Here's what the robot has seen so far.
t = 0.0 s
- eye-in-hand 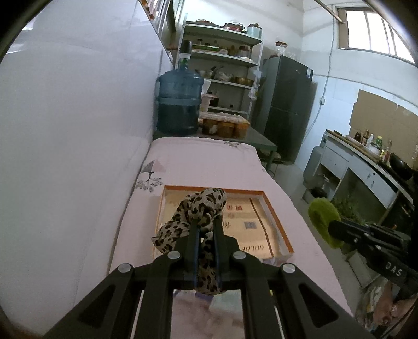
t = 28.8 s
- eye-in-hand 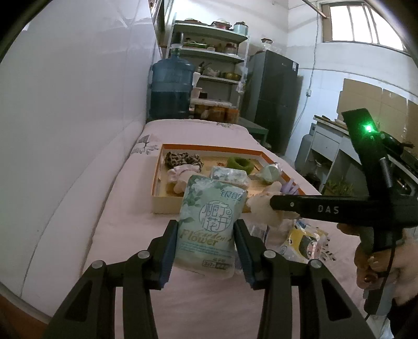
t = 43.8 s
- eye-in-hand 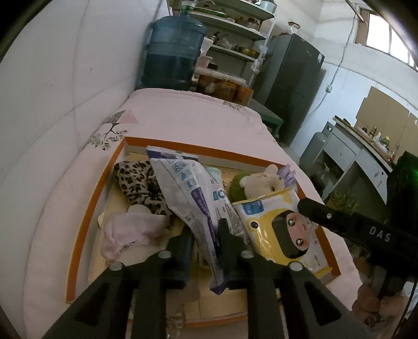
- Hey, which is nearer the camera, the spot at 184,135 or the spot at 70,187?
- the spot at 70,187
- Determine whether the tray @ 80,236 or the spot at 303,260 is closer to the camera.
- the tray @ 80,236
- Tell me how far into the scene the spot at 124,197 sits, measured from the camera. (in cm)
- 17.5cm
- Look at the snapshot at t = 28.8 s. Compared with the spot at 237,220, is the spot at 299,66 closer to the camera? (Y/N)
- N
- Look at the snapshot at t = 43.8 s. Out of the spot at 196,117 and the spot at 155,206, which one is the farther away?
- the spot at 196,117
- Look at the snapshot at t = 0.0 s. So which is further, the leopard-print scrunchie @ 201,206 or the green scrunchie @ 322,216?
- the green scrunchie
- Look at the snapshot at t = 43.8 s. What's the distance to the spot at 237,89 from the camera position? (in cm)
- 70.5cm
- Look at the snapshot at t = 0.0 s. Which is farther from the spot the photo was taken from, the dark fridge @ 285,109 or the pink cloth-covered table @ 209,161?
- the dark fridge
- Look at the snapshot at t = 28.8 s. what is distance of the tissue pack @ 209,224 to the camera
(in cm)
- 11.2cm
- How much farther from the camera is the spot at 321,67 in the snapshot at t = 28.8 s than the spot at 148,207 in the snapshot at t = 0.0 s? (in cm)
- 88.8cm
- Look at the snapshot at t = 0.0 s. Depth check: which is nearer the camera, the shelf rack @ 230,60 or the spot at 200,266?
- the spot at 200,266
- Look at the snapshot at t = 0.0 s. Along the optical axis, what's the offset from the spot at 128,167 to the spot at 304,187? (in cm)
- 124.2cm
